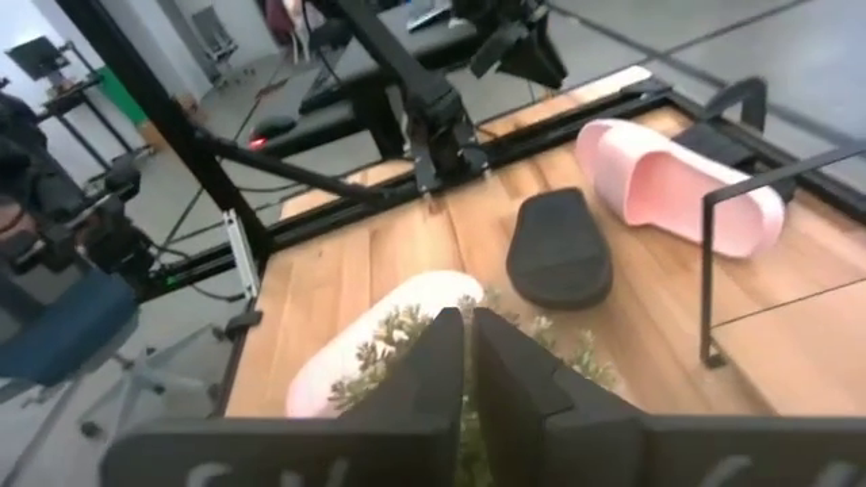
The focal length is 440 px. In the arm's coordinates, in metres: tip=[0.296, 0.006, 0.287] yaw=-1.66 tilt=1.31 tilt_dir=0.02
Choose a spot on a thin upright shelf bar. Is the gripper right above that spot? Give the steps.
Thin upright shelf bar: pixel (707, 272)
Where the gripper would land: below the image
Gap right in the image ≈ 0.129 m
Gap up in the image ≈ 0.166 m
Image right, in the arm's axes = (cos(yaw), sin(yaw)) = (cos(-1.66), sin(-1.66)) = (-0.089, -0.996)
Image up, in the arm's axes = (-sin(yaw), cos(yaw)) = (0.996, -0.089)
Move = gap right × image right + gap up × image up = 0.129 × (-0.089, -0.996) + 0.166 × (0.996, -0.089) = (0.154, -0.143) m
New position = tip + move = (0.296, 0.006) + (0.154, -0.143) = (0.450, -0.137) m
Length of the move = √(0.154² + (-0.143)²) = 0.210 m
Lined up (within 0.02 m)? 0.210 ≥ 0.02, so no
